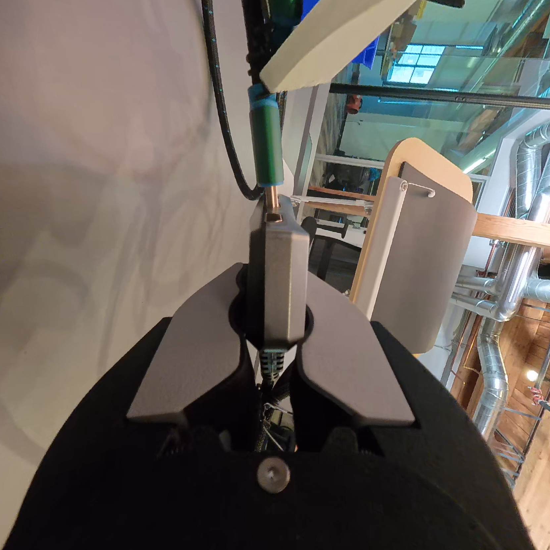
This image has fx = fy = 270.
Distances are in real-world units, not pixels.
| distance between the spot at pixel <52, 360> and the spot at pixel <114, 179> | 9.6 centimeters |
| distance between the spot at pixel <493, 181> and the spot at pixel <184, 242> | 460.0 centimeters |
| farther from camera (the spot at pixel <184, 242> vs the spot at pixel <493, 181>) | the spot at pixel <493, 181> |
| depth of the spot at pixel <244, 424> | 9.1 centimeters |
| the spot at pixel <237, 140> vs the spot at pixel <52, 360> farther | the spot at pixel <237, 140> |
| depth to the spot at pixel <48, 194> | 11.2 centimeters |
